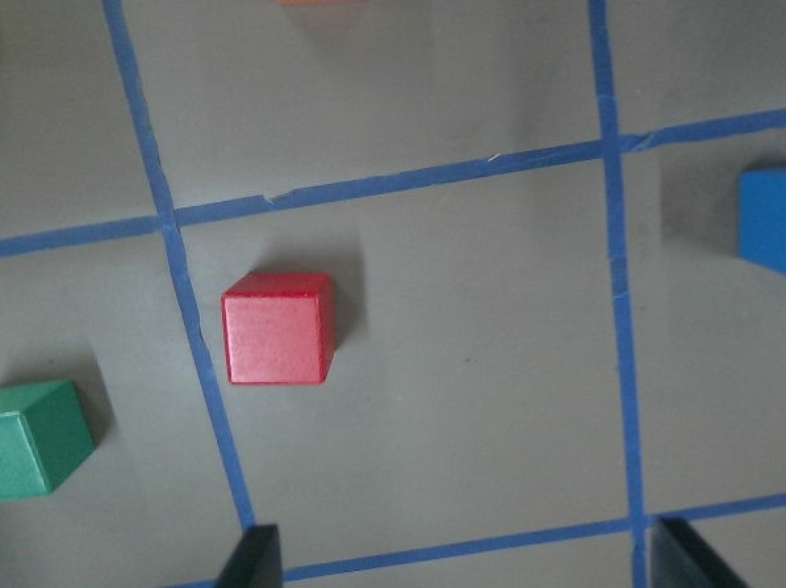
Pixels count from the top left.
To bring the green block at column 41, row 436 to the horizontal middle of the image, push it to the right.
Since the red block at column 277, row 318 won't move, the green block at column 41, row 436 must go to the right in the image to meet it.
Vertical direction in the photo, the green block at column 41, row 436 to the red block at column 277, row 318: up.
